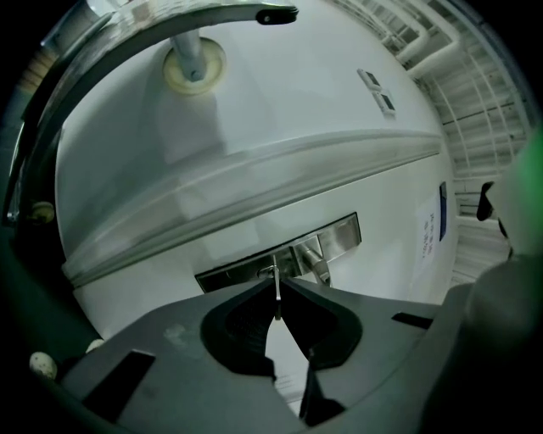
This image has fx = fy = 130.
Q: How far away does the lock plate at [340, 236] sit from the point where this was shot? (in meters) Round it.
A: about 0.22 m
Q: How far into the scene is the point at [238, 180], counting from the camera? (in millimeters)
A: about 206 mm
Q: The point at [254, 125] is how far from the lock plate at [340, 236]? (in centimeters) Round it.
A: about 27 cm
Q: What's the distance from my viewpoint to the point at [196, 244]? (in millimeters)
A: about 194 mm
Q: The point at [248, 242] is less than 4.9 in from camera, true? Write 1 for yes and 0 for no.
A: 0
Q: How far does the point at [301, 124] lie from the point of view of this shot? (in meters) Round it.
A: about 0.23 m
